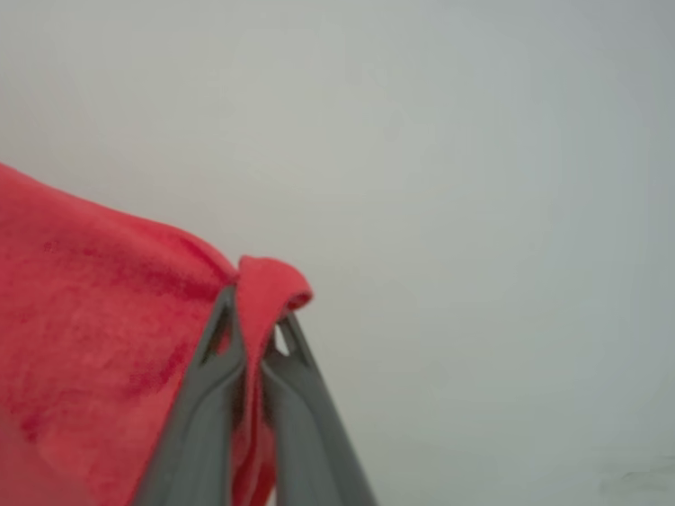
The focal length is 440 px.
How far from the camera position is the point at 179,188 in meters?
0.33

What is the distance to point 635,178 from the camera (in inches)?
13.62

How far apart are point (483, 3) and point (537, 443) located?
37.6 centimetres

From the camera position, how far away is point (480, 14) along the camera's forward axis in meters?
0.31

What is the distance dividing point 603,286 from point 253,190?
27.8 centimetres

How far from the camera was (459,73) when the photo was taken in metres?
0.32

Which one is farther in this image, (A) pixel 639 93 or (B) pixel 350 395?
(B) pixel 350 395

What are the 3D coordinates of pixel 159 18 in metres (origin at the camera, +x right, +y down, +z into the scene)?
(-0.122, -0.164, 0.289)

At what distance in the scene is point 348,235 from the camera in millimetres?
352

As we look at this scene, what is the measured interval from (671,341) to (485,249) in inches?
6.85

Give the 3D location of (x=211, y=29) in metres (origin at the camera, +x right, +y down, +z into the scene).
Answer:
(-0.086, -0.155, 0.295)

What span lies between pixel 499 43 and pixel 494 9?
2.1 centimetres

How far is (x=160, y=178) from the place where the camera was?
32.6 centimetres

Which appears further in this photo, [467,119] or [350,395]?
[350,395]

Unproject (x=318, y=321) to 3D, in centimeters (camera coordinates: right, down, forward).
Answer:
(-1.7, 5.9, 38.3)

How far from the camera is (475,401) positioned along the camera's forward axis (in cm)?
42.0

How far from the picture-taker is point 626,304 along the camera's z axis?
38.2cm

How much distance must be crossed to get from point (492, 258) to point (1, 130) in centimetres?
39.9

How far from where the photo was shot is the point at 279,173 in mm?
331

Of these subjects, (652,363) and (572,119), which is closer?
(572,119)

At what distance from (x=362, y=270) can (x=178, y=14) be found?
23.2 cm
